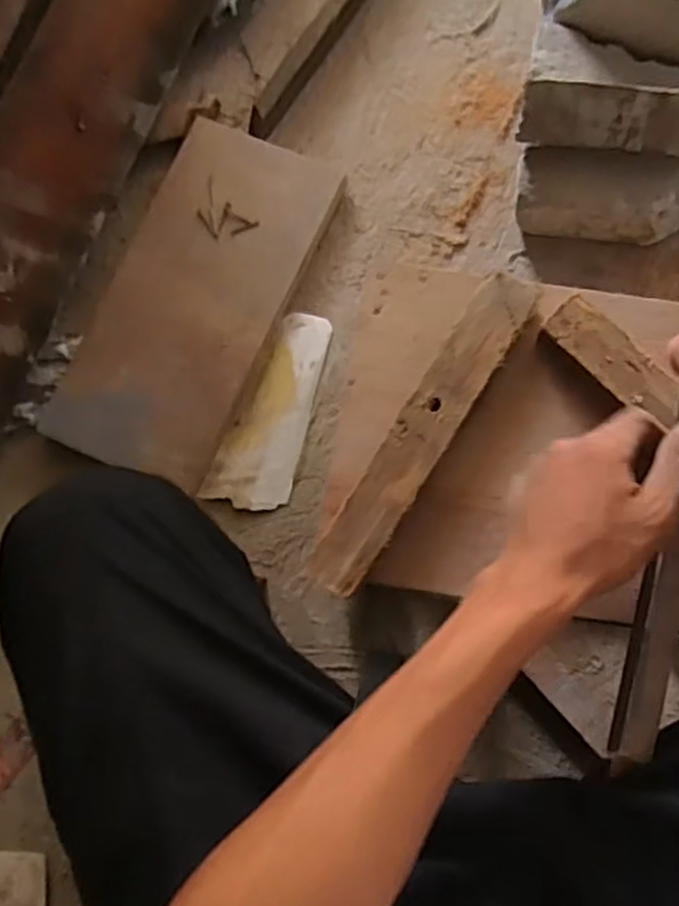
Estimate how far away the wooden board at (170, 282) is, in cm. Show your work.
Edge pixels: (280, 146), (112, 466)
True span ~ 37.2 cm
Apparent span = sqrt((280 - 112)**2 + (466 - 146)**2) = 361 px
Focal length ~ 720 px
Distance from the camera = focal length * true span / apparent span = 720 * 37.2 / 361 = 74.2 cm
